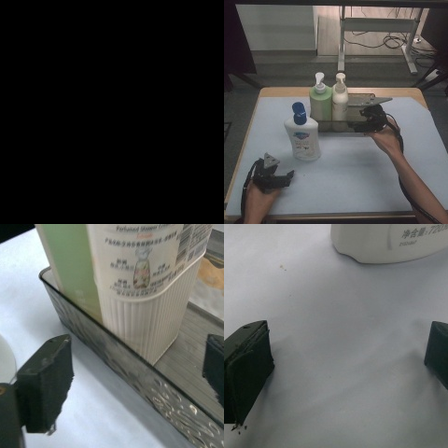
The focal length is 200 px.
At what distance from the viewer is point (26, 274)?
345 millimetres

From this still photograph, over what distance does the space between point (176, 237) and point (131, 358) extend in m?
0.092

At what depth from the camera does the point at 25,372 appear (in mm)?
69

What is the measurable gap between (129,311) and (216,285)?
0.153 meters

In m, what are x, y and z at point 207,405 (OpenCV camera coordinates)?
(0.096, 0.070, 0.199)

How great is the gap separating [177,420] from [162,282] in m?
0.117

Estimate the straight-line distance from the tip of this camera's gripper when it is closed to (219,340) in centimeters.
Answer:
4.2

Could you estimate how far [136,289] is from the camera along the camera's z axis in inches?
4.73

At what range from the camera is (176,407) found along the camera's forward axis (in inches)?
6.06

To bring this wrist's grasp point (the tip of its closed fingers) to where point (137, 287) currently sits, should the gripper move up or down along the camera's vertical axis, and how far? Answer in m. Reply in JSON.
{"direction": "up", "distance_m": 0.035}

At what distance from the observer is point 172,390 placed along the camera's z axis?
139mm

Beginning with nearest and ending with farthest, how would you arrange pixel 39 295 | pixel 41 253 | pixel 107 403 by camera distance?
pixel 107 403 < pixel 39 295 < pixel 41 253

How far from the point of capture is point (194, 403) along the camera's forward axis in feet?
0.417

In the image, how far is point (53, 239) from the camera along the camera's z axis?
0.151 m

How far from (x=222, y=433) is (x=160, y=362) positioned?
0.114 meters

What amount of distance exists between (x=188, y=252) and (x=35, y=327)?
21.7 cm

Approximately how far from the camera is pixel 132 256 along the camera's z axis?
0.102 metres

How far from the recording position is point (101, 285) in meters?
0.131

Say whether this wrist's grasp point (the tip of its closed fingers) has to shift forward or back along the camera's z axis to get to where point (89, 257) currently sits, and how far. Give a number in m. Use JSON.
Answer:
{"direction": "forward", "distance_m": 0.042}

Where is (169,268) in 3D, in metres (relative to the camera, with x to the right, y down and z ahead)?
(0.034, -0.040, 0.119)

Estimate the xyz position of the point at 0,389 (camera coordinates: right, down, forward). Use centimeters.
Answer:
(-3.5, 1.7, 6.6)

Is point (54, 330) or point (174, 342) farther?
point (54, 330)

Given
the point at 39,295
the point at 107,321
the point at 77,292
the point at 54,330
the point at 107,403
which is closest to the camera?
the point at 107,321

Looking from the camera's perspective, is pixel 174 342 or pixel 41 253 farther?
pixel 41 253

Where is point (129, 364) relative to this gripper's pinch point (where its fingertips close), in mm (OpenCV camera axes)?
(1, 18, 62)

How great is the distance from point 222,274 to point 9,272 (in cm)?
33.0

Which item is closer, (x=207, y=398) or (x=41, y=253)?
(x=207, y=398)
